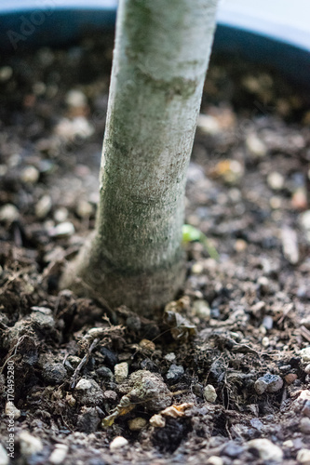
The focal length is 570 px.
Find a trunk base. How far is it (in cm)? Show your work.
Location: (123, 282)
Edge pixels: (63, 274), (179, 290)
Size in pixels = √((179 − 63)² + (290 − 274)²) = 117 px
Real size ≈ 4.9 cm
Distance from the camera = focal length × real size / size in pixels = 570 × 4.9 / 117 = 23.9 cm
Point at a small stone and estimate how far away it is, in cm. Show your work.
Location: (147, 391)
Edge pixels: (127, 379), (170, 403)
Size in pixels = √((170 − 127)² + (403 − 379)²) = 49 px
Real size ≈ 1.8 cm
Distance from the camera = focal length × real size / size in pixels = 570 × 1.8 / 49 = 20.9 cm
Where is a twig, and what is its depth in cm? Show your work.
Location: (83, 363)
Edge pixels: (71, 388), (97, 338)
Size in pixels = √((97 − 71)² + (388 − 338)²) = 56 px
Real size ≈ 2.1 cm
Distance from the camera = focal length × real size / size in pixels = 570 × 2.1 / 56 = 21.4 cm
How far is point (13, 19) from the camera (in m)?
0.300
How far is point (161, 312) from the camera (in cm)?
24.4
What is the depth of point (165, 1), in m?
0.174
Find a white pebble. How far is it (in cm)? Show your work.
Location: (74, 128)
Edge pixels: (55, 129), (92, 127)
Size in pixels = √((92 − 55)² + (129 − 127)²) = 37 px
Real size ≈ 2.1 cm
Distance from the camera = focal length × real size / size in pixels = 570 × 2.1 / 37 = 32.4 cm
